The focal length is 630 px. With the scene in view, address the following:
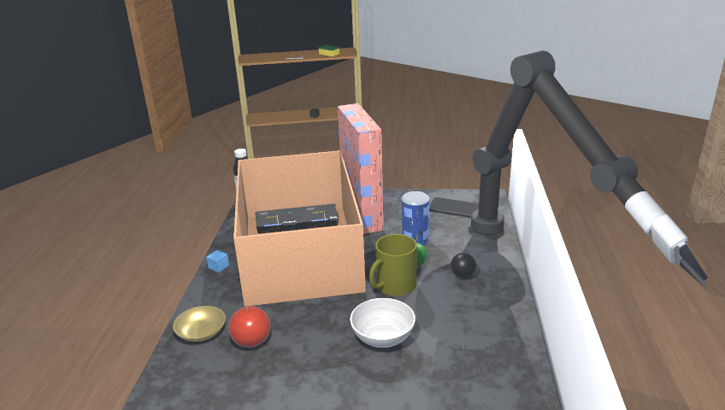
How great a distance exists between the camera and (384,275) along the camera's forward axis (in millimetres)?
1330

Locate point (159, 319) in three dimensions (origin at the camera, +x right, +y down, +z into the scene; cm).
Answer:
(-73.6, 41.7, 227.9)

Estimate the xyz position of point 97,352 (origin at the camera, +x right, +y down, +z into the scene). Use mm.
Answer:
(-903, 502, 2137)

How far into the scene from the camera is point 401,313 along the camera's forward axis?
1.252m

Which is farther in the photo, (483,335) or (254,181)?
(254,181)

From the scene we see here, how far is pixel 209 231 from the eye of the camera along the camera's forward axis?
281.5cm

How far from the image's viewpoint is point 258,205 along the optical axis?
5.391 ft

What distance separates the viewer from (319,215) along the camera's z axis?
61.79 inches

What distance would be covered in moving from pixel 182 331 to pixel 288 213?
1.407ft

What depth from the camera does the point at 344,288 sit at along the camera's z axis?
1.347 meters

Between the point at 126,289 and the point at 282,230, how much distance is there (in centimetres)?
115.7

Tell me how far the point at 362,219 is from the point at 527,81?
516 millimetres

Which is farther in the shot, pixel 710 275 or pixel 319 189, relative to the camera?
pixel 710 275

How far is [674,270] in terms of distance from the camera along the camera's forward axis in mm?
2438

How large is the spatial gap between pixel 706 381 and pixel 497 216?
0.961 meters

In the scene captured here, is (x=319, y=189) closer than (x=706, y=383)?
Yes

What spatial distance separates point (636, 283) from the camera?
2374 millimetres
